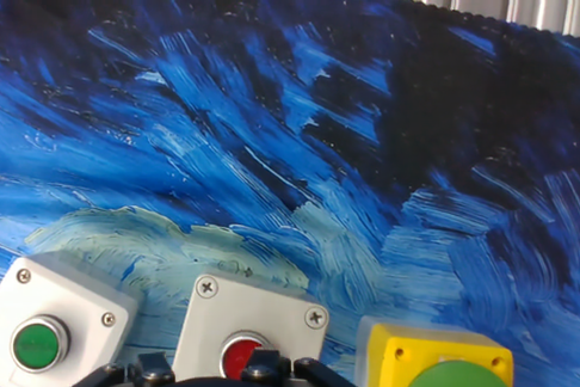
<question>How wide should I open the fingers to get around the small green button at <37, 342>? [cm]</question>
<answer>The small green button at <37, 342>: about 2.3 centimeters.</answer>
